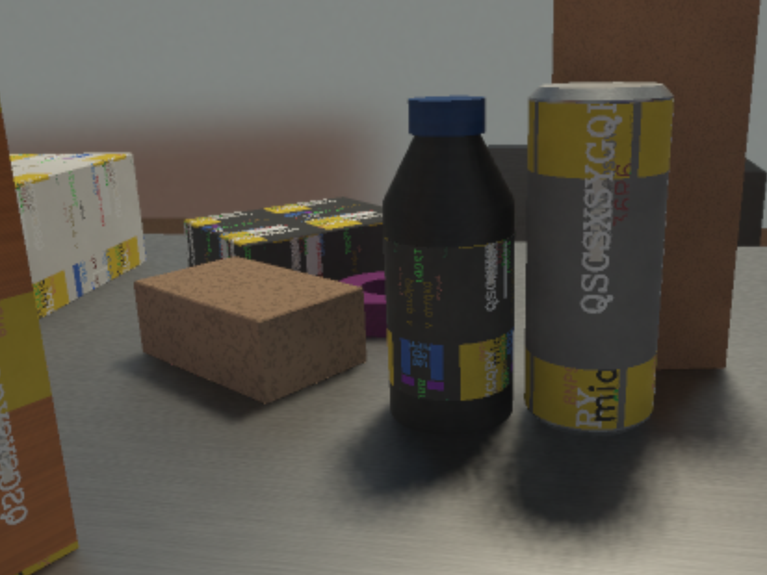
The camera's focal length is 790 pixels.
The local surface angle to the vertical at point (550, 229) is 0°.
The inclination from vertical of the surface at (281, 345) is 0°.
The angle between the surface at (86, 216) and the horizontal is 90°.
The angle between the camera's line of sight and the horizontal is 17°.
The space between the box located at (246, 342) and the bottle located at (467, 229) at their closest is 0.038 meters.
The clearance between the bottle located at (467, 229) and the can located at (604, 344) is 0.005 meters.
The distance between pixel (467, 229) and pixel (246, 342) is 0.117 meters.
